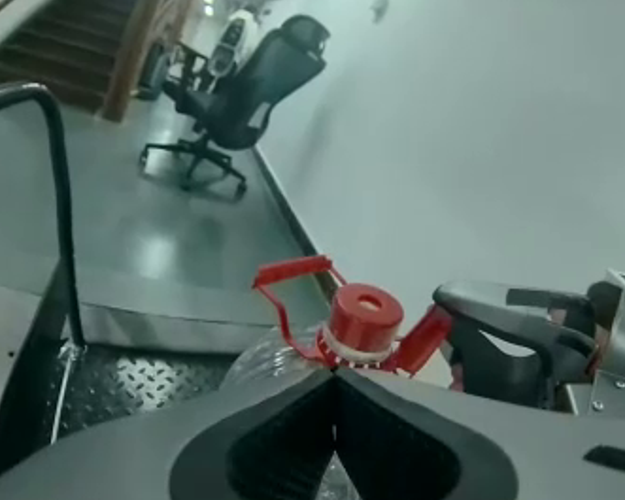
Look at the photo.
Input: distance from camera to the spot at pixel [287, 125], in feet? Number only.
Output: 6.5
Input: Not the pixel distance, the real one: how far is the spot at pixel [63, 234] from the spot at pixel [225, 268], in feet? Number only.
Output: 2.2
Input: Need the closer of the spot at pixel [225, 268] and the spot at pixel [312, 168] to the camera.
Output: spot at pixel [225, 268]
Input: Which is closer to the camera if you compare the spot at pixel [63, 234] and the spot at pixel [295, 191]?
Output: spot at pixel [63, 234]
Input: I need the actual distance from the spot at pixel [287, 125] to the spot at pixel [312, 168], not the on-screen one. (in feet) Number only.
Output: 2.3
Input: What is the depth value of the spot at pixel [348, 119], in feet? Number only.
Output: 4.3
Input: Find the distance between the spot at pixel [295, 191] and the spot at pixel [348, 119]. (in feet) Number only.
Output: 1.7
